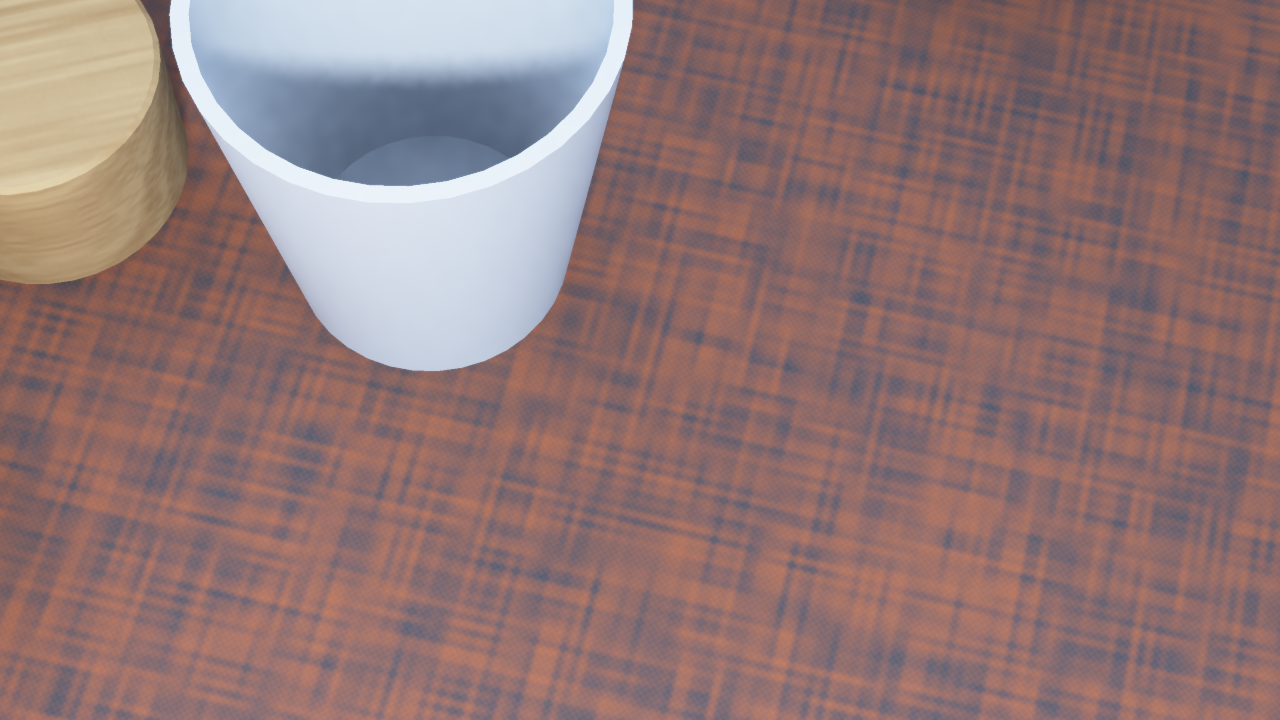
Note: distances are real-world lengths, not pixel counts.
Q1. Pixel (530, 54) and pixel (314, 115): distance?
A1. 4.3 cm

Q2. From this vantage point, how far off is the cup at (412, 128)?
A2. 45.8 cm

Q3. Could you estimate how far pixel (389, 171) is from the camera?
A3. 45.7 cm

